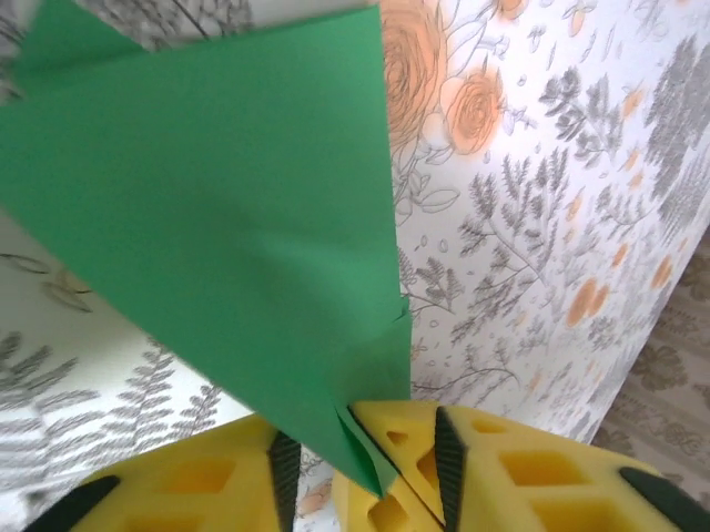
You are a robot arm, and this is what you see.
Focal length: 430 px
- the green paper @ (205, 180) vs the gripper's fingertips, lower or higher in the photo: Higher
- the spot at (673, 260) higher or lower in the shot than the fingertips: Higher
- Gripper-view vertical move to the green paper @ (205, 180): Up
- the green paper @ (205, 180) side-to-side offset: Left by 33 mm
